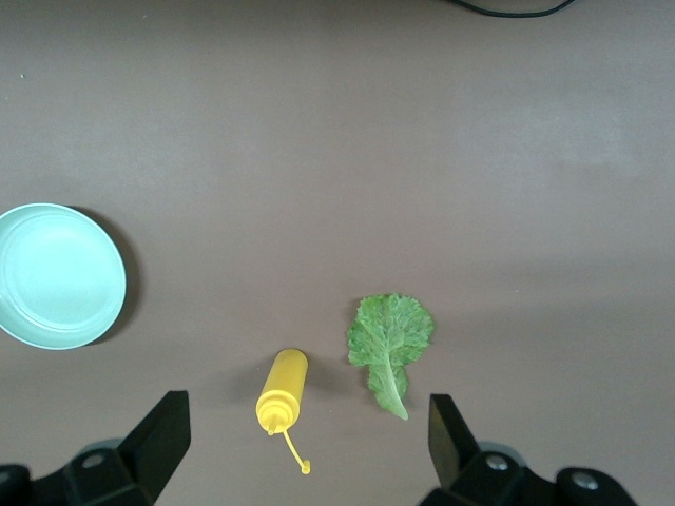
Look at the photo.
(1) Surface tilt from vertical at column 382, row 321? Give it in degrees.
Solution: 79
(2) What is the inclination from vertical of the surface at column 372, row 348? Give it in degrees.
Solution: 74
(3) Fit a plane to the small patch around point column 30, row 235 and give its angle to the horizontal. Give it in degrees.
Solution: 6
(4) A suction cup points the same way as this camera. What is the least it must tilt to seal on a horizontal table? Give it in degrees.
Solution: 8
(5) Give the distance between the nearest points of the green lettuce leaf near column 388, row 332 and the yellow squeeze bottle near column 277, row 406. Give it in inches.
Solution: 2
